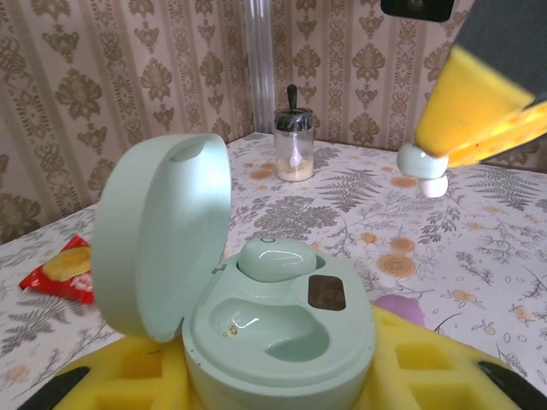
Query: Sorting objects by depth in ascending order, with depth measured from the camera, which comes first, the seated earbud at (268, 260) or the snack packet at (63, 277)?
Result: the seated earbud
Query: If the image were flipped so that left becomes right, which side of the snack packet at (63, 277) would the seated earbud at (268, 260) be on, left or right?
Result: left
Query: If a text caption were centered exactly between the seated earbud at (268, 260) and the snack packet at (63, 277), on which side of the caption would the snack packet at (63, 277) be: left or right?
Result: left
